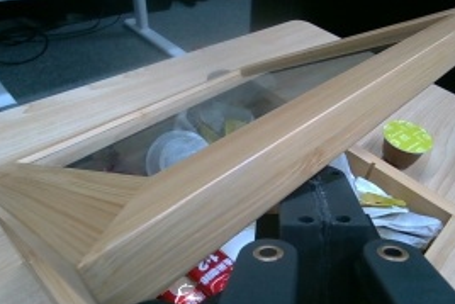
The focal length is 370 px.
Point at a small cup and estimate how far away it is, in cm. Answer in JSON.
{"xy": [408, 138], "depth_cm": 38.4}
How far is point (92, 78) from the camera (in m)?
1.597
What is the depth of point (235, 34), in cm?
210.0
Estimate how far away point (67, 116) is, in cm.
39.5
